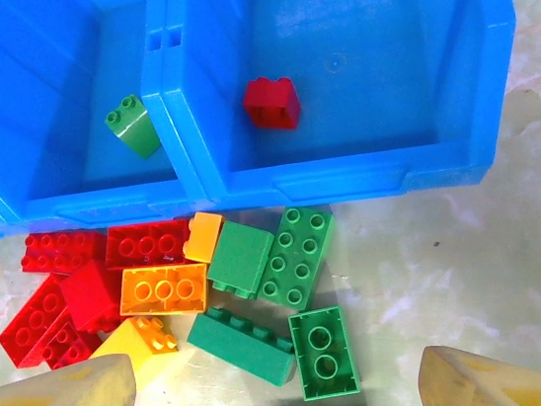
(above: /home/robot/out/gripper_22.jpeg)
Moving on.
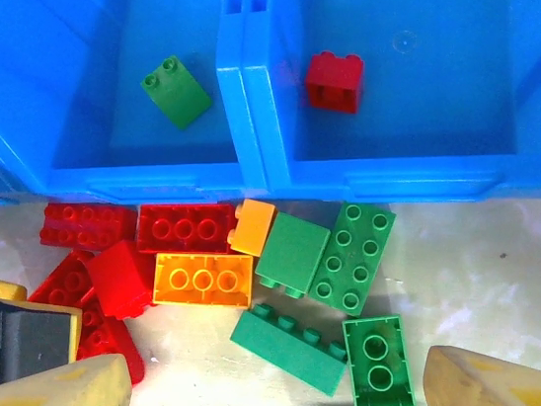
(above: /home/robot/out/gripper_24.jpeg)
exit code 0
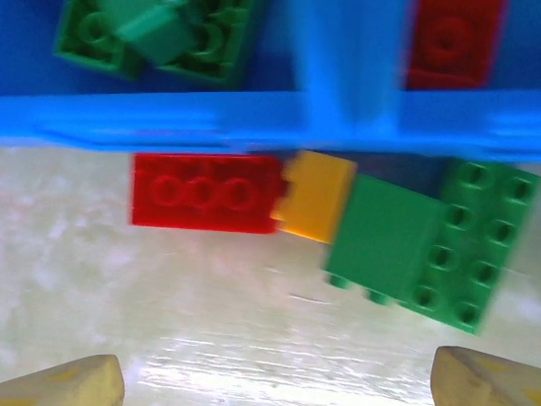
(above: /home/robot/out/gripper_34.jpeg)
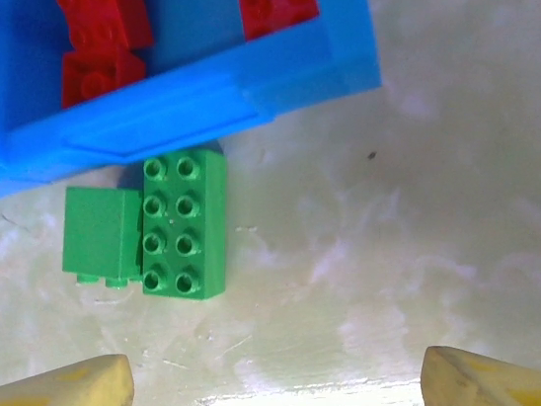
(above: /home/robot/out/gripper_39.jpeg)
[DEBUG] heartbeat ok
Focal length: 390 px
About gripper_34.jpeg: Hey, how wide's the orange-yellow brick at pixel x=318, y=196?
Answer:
approximately 22 mm
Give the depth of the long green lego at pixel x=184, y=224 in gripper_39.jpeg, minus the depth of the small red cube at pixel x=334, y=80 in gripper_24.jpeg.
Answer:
-65 mm
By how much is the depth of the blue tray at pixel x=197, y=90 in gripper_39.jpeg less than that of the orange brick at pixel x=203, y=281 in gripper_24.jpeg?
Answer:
113 mm
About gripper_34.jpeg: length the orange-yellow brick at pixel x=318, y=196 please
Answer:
approximately 32 mm
